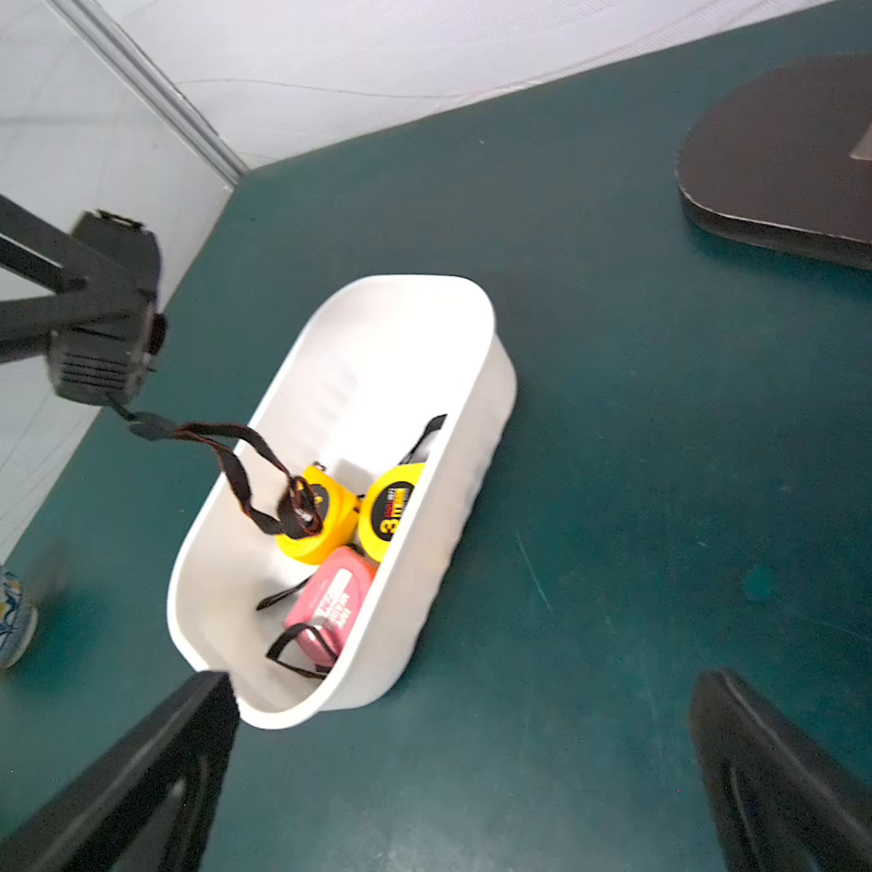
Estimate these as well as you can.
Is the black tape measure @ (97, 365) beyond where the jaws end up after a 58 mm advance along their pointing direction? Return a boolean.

true

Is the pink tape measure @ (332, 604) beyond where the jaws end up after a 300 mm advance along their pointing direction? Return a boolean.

false

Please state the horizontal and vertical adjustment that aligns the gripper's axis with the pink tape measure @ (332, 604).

left 7.2 cm; down 13.0 cm

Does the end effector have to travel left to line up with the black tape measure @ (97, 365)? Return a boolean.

true

